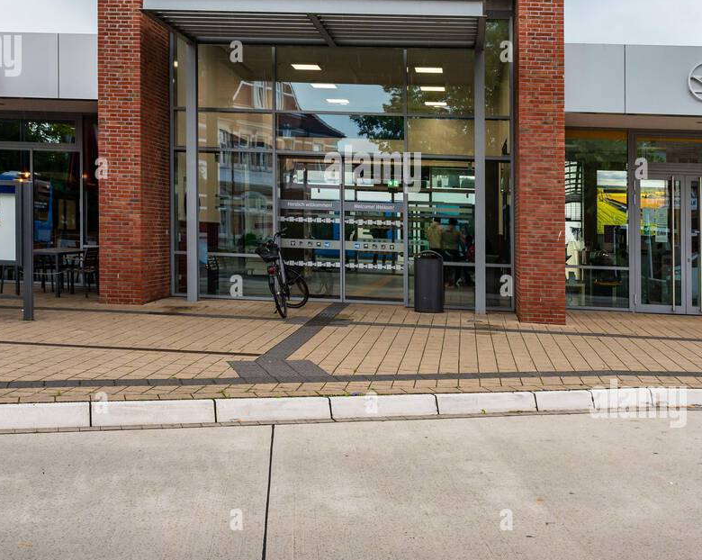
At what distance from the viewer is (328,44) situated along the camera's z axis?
506 inches

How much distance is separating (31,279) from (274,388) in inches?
205

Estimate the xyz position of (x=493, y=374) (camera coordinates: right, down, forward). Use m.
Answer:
(1.39, 0.91, 7.24)

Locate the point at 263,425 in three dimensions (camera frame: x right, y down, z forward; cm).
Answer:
(-68, 113, 593)

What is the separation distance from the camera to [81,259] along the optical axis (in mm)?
14703

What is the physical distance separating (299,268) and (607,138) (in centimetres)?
632

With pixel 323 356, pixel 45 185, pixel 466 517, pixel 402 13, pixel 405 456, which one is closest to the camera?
pixel 466 517

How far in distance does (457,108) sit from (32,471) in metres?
9.98

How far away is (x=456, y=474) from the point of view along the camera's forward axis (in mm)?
4745

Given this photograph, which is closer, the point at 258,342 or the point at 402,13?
the point at 258,342

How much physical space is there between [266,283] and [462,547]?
33.0 feet

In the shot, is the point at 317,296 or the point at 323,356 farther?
the point at 317,296

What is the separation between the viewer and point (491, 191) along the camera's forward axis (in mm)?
12688

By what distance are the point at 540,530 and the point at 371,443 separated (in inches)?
70.3

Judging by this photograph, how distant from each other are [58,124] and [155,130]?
4.28 metres

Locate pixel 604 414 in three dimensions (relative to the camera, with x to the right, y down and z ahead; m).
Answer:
(2.16, 1.14, 6.35)

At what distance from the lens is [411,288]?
13208mm

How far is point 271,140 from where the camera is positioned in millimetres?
13269

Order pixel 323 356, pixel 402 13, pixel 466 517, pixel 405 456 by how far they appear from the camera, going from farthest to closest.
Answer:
pixel 402 13
pixel 323 356
pixel 405 456
pixel 466 517

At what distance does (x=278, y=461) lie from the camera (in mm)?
4972

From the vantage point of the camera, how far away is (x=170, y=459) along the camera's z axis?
4.99 metres

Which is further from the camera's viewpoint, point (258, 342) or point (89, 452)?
point (258, 342)

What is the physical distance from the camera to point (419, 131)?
42.6ft
